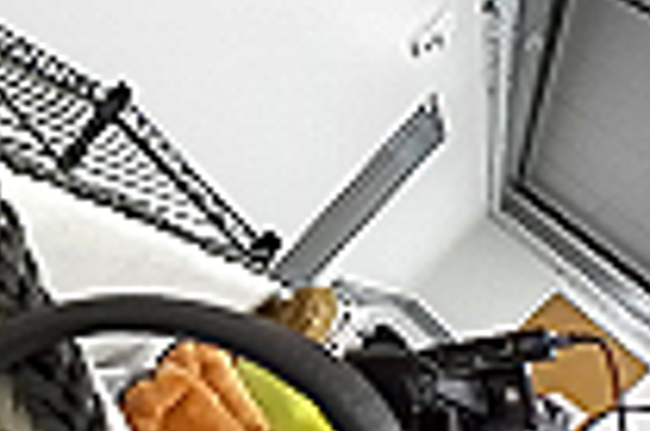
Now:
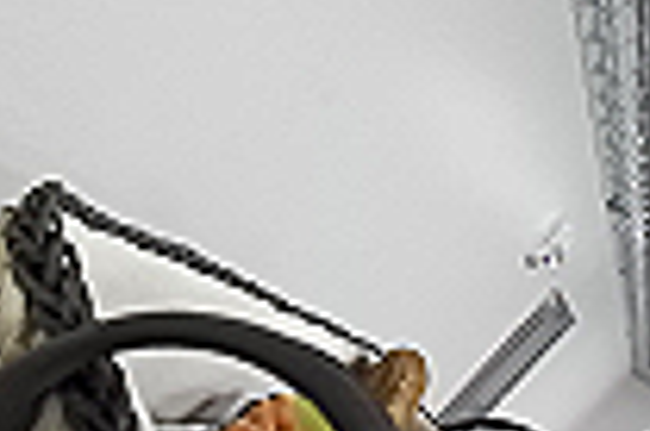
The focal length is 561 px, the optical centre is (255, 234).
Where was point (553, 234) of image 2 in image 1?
[434, 22]
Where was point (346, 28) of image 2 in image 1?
out of view
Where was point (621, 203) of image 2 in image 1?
[497, 3]
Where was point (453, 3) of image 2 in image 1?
out of view
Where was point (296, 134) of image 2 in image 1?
out of view
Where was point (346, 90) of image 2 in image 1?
out of view
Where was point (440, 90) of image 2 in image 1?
out of view
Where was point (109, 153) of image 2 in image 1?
out of view
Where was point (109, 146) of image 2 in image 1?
out of view
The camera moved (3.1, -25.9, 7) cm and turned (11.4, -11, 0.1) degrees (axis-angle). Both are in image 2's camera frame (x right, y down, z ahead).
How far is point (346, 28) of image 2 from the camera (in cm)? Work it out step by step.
Match in image 1: out of view, so can't triangulate
Estimated depth ~ 59.9 cm
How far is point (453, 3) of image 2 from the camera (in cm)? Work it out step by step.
Match in image 1: out of view, so can't triangulate
Estimated depth ~ 67.1 cm
